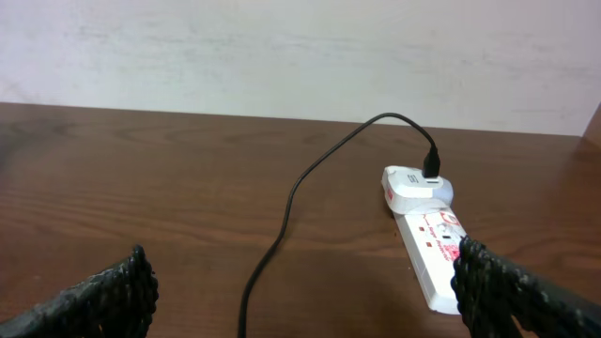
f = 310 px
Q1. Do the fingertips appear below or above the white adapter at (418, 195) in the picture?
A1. In the picture, the fingertips are below the white adapter at (418, 195).

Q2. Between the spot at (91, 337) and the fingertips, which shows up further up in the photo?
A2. In the photo, the fingertips appear further up.

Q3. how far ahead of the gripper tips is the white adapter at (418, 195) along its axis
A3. 21.8 cm or so.

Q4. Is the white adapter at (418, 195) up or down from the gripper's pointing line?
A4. Move the gripper down.

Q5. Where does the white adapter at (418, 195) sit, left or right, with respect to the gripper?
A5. Right, as far as I can tell.

